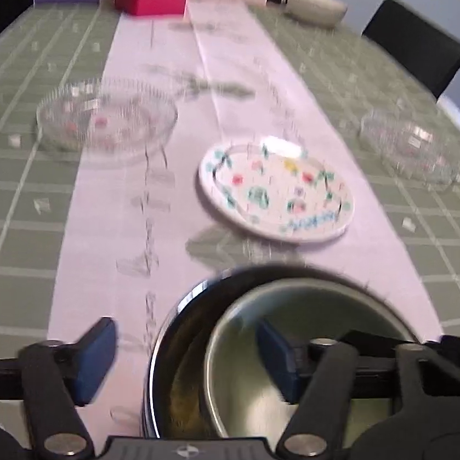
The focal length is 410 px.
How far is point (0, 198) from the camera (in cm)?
32.0
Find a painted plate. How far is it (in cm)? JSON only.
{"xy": [274, 189], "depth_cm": 36.5}
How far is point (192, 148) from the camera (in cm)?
40.6
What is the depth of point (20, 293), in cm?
25.8
